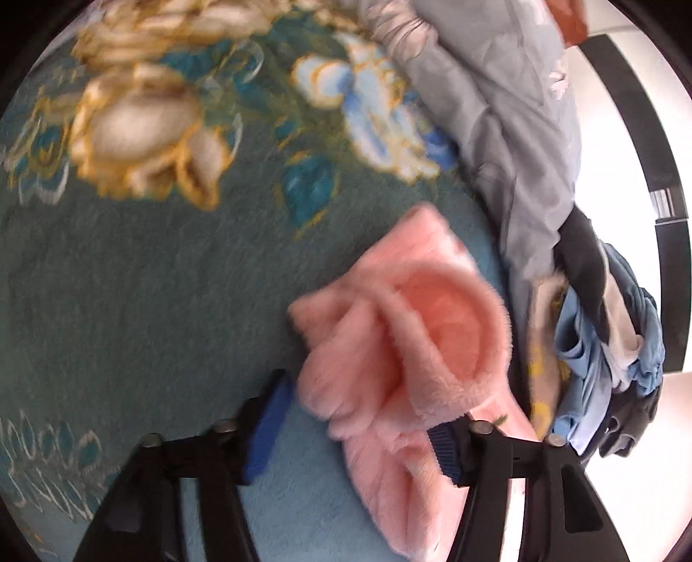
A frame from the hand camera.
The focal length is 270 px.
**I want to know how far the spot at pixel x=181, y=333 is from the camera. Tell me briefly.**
I'd say 96 mm.

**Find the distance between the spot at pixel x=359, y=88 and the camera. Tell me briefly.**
The depth is 179 mm.

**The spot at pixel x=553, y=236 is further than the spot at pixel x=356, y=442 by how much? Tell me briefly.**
The spot at pixel x=553, y=236 is 98 mm farther back.

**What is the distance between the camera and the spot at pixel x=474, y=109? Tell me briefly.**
About 203 mm from the camera.

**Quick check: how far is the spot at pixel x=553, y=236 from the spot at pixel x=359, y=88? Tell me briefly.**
247 mm

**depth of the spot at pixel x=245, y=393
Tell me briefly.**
Depth: 110 mm.

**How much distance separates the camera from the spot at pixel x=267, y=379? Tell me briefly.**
I'd estimate 117 mm.

